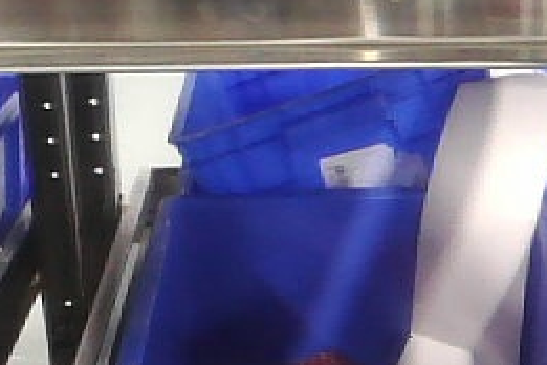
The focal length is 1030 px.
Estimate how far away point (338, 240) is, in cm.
96.7
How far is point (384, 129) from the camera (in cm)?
98.9
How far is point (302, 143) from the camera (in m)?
0.98
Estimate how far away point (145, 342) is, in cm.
74.0
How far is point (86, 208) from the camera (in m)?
1.34
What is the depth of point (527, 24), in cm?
38.6
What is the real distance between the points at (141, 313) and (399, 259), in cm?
28.8
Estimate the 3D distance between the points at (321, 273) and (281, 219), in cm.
6.5
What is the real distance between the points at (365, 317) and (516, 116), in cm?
23.9
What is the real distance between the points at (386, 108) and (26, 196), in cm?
55.8
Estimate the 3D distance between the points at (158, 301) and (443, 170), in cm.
30.1
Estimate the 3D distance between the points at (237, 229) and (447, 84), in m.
0.24
